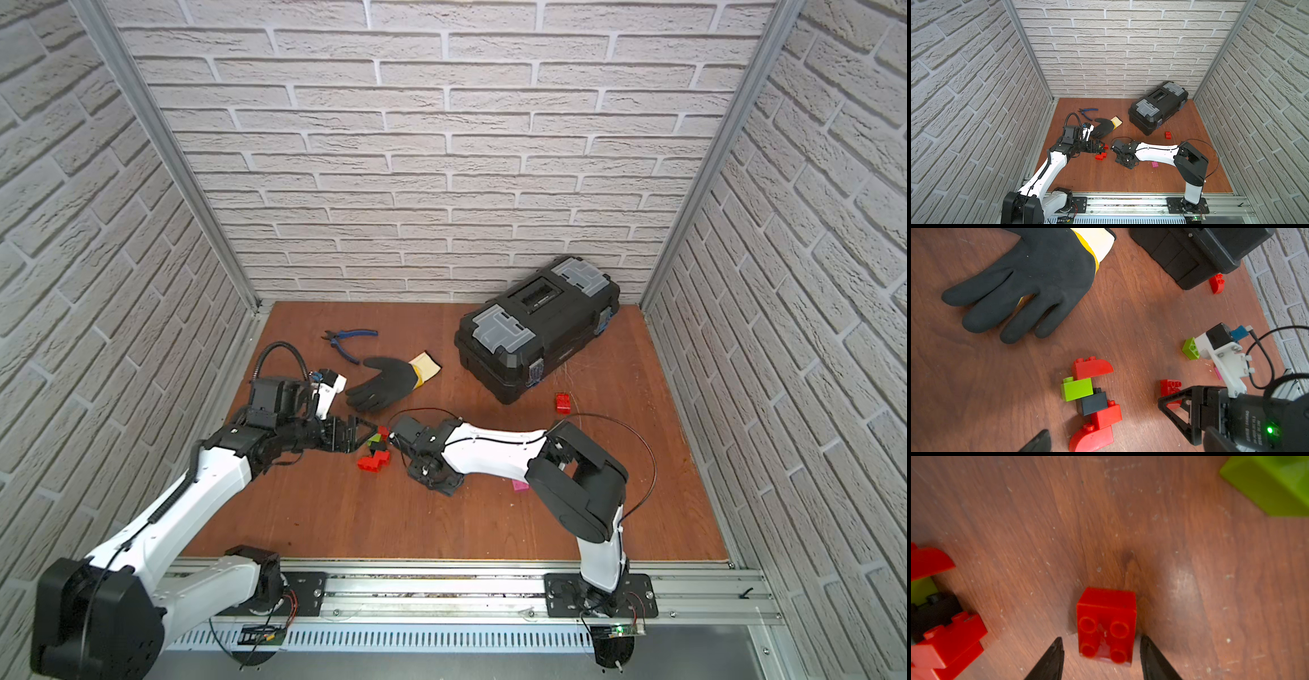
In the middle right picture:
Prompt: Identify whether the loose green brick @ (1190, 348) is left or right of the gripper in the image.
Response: right

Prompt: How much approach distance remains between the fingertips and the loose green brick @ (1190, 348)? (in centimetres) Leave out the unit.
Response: 21.7

